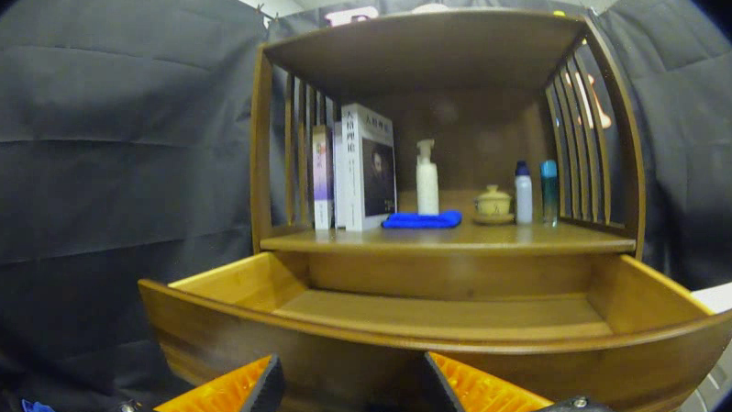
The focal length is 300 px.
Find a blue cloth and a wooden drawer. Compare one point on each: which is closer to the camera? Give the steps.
Blue cloth: at (412, 221), depth ≈ 56.9 cm
Wooden drawer: at (575, 324), depth ≈ 29.9 cm
Comparison: 29.9 < 56.9
Answer: wooden drawer
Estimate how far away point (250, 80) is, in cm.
119.3
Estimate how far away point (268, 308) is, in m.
0.44
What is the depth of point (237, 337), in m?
0.20
